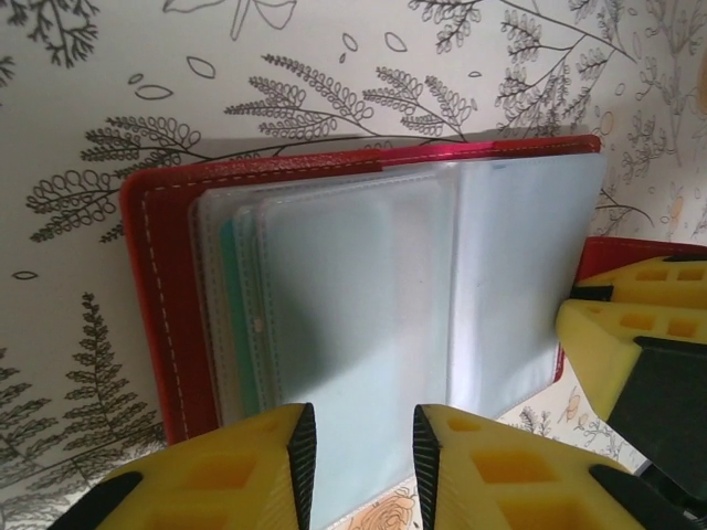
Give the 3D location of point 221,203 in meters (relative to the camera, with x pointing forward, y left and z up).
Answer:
(0.078, 0.025, 0.011)

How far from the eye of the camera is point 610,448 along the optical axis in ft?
0.846

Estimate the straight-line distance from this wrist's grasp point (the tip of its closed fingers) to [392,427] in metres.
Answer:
0.032

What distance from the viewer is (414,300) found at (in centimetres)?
11.5

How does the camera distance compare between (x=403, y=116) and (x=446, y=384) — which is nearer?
(x=403, y=116)

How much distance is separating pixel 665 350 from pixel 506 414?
0.237 feet

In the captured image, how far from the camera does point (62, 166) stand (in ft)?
0.241

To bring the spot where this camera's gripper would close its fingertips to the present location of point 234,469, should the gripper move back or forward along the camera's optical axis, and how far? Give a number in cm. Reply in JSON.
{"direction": "back", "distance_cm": 2.3}

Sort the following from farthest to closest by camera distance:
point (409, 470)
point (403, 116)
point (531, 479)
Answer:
point (409, 470) > point (403, 116) > point (531, 479)

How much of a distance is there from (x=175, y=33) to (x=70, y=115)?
24mm

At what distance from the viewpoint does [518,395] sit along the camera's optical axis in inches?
6.53

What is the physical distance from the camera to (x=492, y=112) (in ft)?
0.422

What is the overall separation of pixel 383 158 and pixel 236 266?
0.147 ft

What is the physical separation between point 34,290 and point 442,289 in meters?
0.093

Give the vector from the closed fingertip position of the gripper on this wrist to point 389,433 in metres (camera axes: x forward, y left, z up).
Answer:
(0.028, -0.007, -0.013)

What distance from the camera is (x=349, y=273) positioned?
0.098 metres

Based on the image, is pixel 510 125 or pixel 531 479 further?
pixel 510 125

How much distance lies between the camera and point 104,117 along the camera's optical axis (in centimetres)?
7.5

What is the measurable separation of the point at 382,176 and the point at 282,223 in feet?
0.095

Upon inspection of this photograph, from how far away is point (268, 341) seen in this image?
0.090 meters

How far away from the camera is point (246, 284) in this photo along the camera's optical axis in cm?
8.4

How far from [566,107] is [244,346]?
13.4 cm

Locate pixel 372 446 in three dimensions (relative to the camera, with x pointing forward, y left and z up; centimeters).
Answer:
(11.9, -0.4, -5.0)

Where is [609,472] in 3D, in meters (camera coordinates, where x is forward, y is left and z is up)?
(0.061, -0.036, -0.030)

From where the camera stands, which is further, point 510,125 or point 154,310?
point 510,125

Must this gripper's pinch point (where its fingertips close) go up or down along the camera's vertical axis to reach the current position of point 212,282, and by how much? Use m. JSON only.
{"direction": "up", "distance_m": 0.031}

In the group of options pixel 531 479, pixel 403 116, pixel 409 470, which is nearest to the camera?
pixel 531 479
